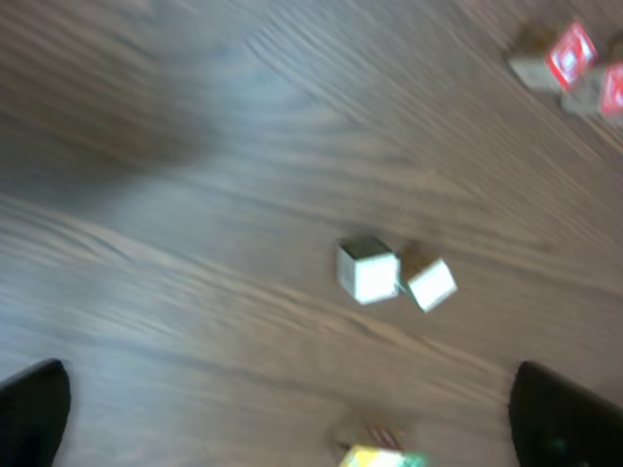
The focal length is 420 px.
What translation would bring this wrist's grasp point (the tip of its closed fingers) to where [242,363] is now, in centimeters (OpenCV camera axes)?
(-4.4, 6.2, 21.3)

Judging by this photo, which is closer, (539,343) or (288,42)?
(288,42)

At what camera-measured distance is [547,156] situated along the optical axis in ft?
1.118

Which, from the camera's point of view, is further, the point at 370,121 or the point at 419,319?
the point at 419,319

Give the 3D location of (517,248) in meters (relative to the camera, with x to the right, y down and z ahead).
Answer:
(0.175, 0.013, 0.370)

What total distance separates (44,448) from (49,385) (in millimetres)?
13

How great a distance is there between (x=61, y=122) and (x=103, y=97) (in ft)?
0.079

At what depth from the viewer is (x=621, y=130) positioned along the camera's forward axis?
1.182ft

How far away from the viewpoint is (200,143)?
23.5 centimetres

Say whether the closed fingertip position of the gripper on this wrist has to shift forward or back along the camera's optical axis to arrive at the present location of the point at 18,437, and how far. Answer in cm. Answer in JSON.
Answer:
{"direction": "back", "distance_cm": 2.1}

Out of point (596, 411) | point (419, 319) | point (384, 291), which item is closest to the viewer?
point (596, 411)

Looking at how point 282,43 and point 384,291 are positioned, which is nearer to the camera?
point 282,43

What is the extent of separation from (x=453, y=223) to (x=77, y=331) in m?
0.275

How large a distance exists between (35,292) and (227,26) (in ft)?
0.602

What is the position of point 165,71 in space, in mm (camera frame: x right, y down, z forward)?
(-76, -84, 214)

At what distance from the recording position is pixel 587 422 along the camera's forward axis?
7.2 centimetres

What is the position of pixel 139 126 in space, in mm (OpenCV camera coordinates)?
(-92, -57, 219)

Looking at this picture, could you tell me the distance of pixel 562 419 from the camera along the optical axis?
0.077 m

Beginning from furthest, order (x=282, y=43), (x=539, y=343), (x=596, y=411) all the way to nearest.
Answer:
(x=539, y=343) > (x=282, y=43) > (x=596, y=411)

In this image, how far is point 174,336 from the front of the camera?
0.910 feet

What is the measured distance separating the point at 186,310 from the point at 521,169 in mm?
271

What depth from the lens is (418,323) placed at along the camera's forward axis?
1.187 feet

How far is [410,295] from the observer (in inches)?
12.19

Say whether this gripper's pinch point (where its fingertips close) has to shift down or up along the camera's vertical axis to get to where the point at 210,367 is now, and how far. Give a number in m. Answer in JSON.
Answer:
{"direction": "down", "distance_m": 0.063}

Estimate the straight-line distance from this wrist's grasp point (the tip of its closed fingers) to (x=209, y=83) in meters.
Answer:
0.180

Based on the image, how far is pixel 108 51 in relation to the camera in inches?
7.89

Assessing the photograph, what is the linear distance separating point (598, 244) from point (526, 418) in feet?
1.292
